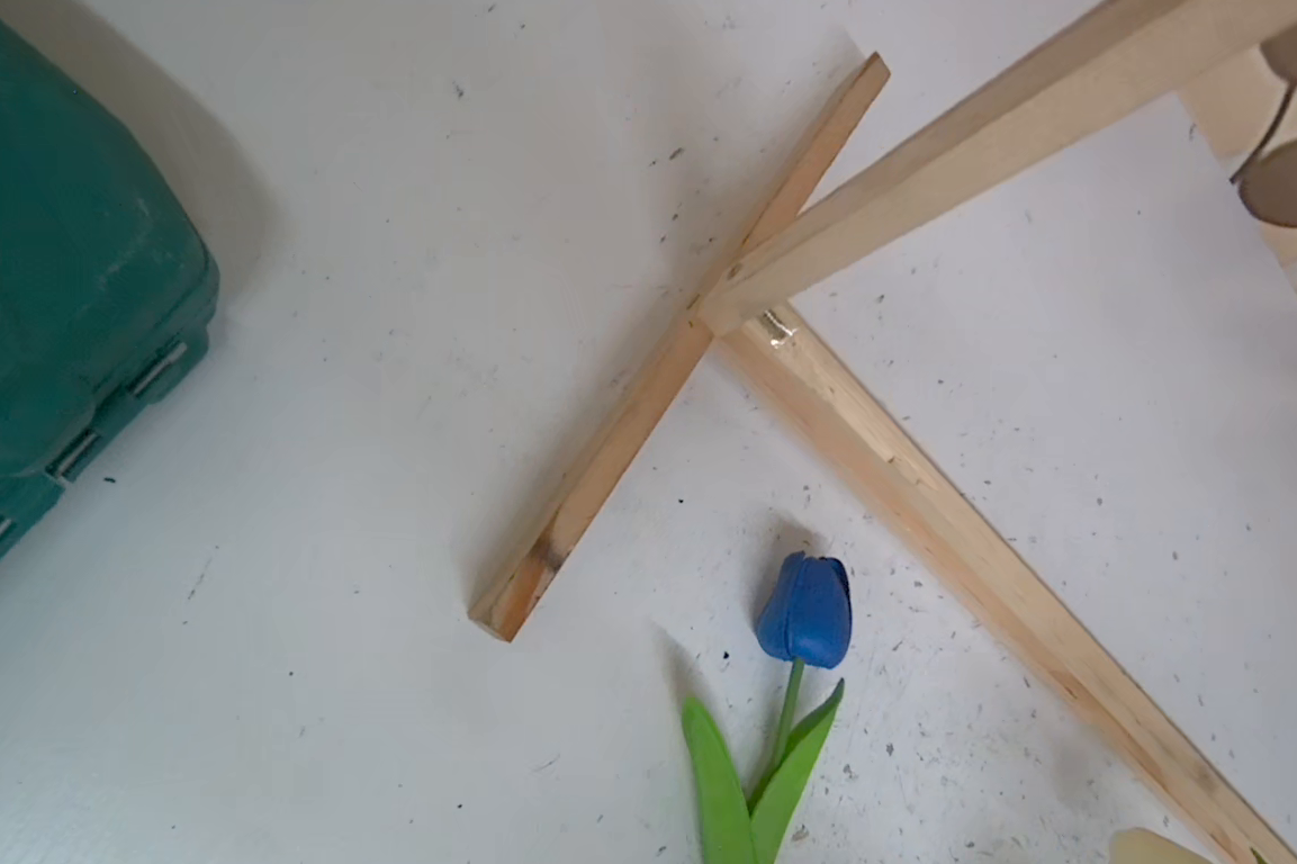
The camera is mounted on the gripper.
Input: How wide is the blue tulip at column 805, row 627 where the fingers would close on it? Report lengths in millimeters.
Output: 32 millimeters
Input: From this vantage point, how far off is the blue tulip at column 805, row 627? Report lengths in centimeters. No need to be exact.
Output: Somewhere near 28 centimeters.
